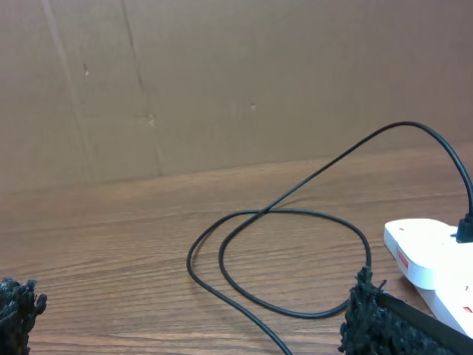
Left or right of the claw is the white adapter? That's right.
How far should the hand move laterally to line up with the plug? Estimate: 22.8 centimetres to the right.
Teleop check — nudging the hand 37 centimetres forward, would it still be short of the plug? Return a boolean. False
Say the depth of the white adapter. Estimated at 26.5 centimetres.
